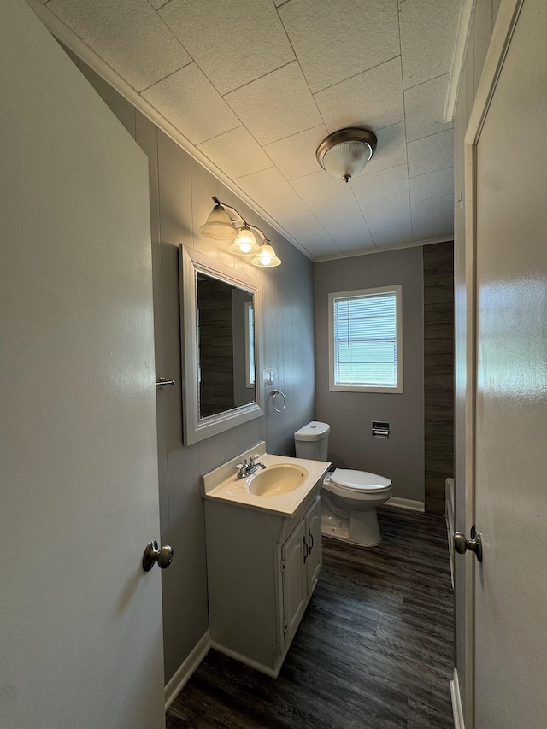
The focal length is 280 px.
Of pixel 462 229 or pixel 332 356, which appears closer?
pixel 462 229

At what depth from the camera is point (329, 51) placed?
3.22ft

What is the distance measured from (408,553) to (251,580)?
1.42 meters

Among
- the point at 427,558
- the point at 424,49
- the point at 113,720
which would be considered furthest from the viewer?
the point at 427,558

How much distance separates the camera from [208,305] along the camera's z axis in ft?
4.98

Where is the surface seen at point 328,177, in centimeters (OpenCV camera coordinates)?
(32, -110, 167)

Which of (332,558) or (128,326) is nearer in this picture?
(128,326)

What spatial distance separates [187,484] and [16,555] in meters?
0.98

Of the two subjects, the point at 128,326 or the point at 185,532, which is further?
the point at 185,532

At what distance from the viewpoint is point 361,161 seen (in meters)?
1.42

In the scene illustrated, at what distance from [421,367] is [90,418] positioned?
2.79 m

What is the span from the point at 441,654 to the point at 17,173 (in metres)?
2.35

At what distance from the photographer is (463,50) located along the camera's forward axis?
96cm

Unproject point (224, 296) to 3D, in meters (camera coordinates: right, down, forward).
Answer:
(-0.29, -0.40, 1.65)

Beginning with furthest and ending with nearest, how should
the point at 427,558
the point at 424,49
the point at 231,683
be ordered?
the point at 427,558
the point at 231,683
the point at 424,49

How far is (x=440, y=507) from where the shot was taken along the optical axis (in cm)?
266

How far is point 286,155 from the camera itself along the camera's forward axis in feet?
4.89

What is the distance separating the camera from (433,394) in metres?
2.66

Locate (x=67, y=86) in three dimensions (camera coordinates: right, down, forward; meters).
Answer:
(-0.41, -0.56, 0.57)

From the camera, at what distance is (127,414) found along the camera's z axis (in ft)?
2.35

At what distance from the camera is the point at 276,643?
133 centimetres

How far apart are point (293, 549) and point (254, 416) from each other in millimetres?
775

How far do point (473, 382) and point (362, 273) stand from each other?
2352 mm
